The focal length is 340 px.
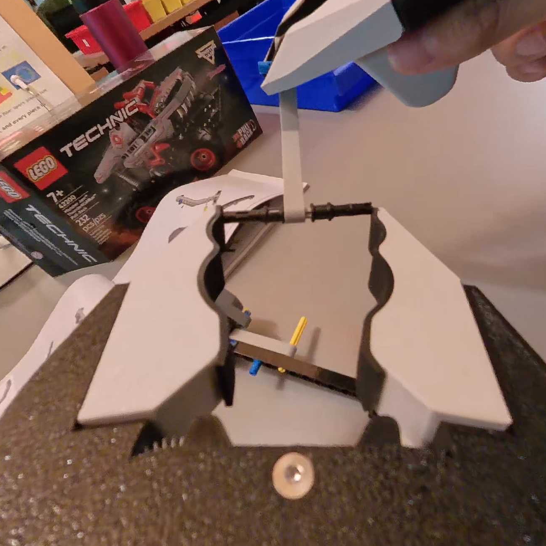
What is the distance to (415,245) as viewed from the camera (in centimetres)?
10.5

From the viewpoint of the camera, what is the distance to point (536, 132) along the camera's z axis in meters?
0.266

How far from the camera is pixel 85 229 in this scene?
14.57 inches

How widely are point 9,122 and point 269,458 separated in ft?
1.652

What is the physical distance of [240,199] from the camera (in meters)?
0.323

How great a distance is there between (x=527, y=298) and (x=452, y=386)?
0.170 metres

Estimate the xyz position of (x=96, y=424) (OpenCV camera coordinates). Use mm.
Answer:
(-31, 26, 66)

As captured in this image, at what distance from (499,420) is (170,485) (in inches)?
2.23

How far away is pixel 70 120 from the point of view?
0.322m

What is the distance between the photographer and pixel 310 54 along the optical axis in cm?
11.8

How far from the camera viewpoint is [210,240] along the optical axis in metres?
0.111

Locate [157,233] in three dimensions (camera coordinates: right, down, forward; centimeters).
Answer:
(-11.8, -4.4, 35.6)

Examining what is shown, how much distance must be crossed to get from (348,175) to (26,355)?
353 mm

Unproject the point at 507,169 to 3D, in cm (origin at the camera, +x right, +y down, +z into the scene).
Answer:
(19.1, -8.6, 25.4)

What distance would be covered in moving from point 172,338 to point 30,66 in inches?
19.54

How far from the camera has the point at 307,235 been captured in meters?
0.299

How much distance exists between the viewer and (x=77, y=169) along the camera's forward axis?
342mm
